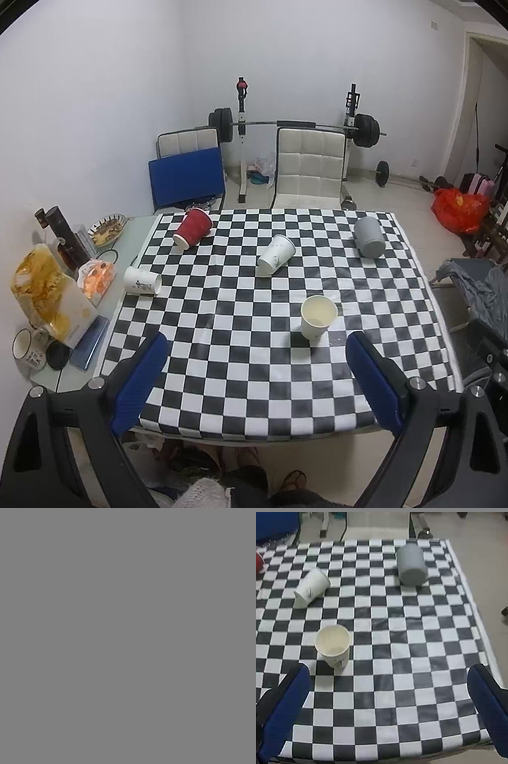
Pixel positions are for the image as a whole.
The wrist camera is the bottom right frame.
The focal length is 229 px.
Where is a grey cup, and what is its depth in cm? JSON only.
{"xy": [411, 569], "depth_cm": 62.5}
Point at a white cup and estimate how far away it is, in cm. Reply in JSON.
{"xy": [311, 588], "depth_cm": 58.4}
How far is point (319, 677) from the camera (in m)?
0.48
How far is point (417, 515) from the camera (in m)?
2.28
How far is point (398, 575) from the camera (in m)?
0.65
